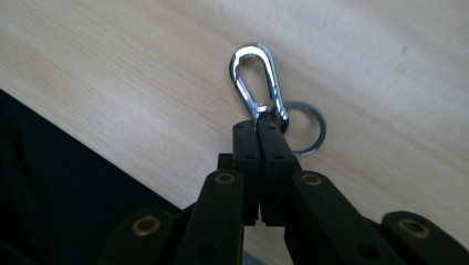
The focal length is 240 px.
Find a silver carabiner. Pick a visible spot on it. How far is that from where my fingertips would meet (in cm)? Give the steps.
Where the fingertips would meet: at (253, 146), depth: about 11.2 cm
Silver carabiner: at (261, 112), depth: about 11.8 cm
Ahead = object depth - fingertip depth = 11.8 - 11.2 = 0.6 cm
Right of the fingertips: about 0.5 cm
Down from the fingertips: about -1.6 cm
Straight-line distance = sqrt(ahead^2 + right^2 + down^2) = sqrt(0.6^2 + 0.5^2 + (-1.6)^2) = 1.8 cm
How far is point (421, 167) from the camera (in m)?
0.118
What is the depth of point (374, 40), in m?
0.120
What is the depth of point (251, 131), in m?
0.097
